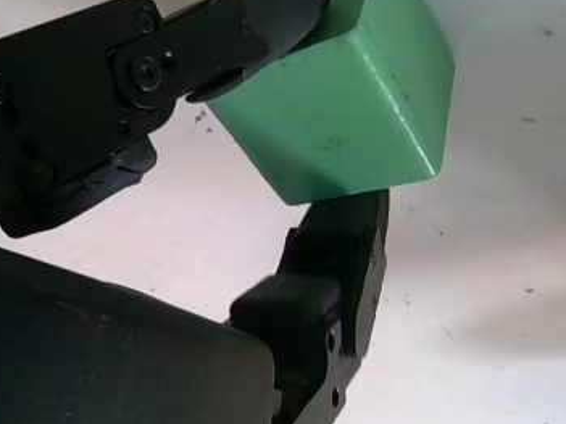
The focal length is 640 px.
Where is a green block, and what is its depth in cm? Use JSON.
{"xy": [342, 120], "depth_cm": 15.9}
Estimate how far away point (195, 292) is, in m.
0.34
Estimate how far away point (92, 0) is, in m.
0.21
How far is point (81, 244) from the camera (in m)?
0.34
